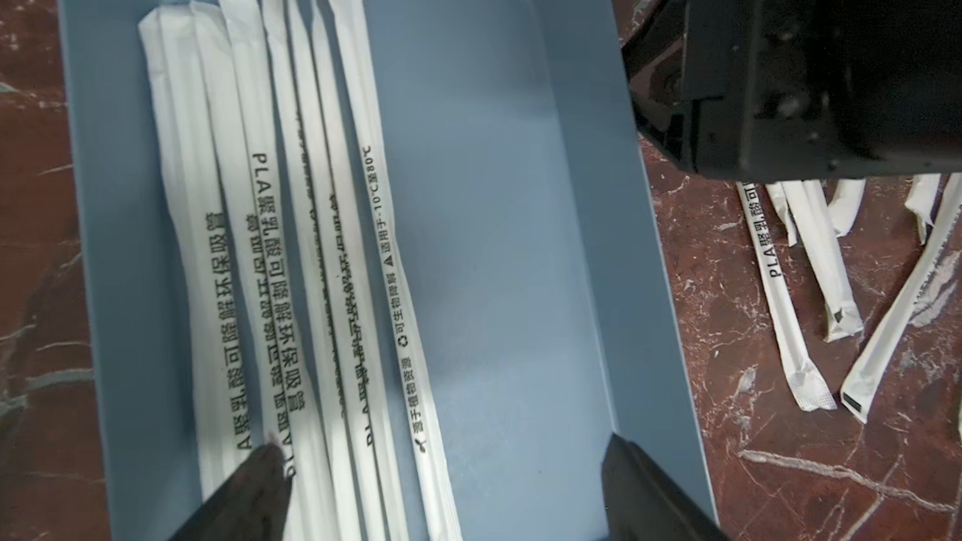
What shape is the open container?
Rectangular

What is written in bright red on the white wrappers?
The printing is black, not red.

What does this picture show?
Several paper-wrapped straws lie in an open blue-grey tray on a reddish-brown marbled surface, with more wrapped straws on the surface to the right and black gripper parts in view.

If I'm the end effector, what's the offset to the box near x=496, y=169 from my fingertips?
Right 0.9 inches, up 0.7 inches, forward 4.7 inches

